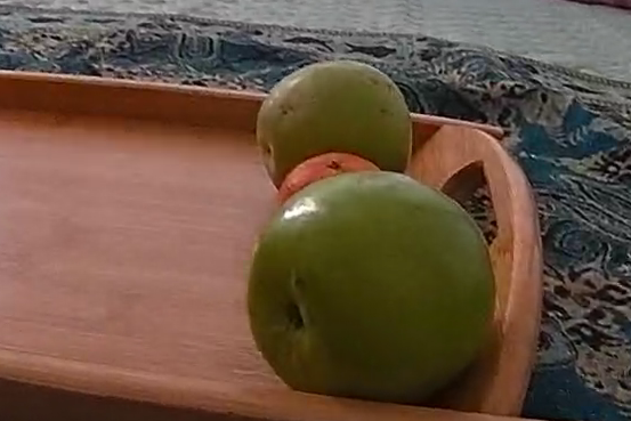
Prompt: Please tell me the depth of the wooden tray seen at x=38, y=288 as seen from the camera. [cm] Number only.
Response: 24.0

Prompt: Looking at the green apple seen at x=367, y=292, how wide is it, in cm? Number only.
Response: 5.7

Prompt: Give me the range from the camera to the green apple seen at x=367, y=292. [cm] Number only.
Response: 18.2

